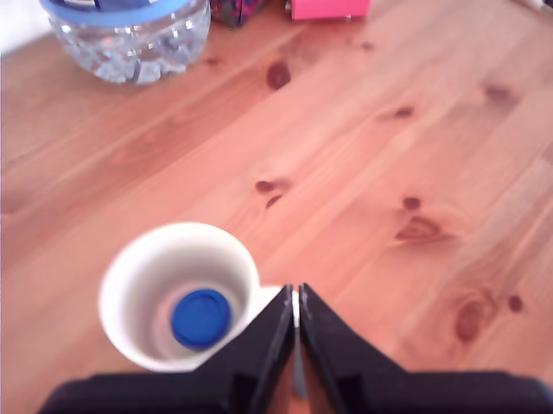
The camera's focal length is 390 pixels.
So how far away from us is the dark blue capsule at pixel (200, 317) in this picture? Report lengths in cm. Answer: 23.6 centimeters
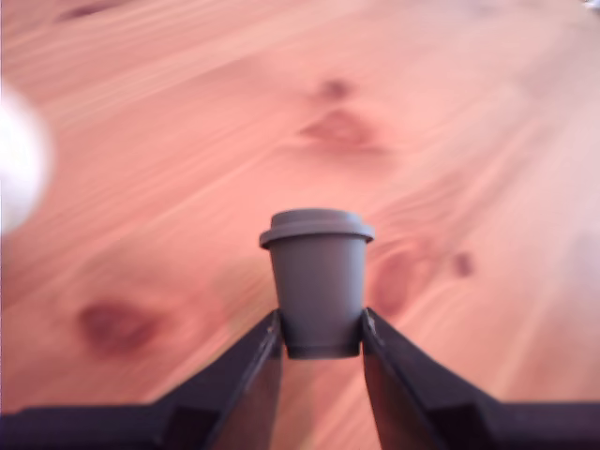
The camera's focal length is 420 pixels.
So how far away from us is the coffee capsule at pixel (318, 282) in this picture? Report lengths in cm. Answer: 11.3 centimeters
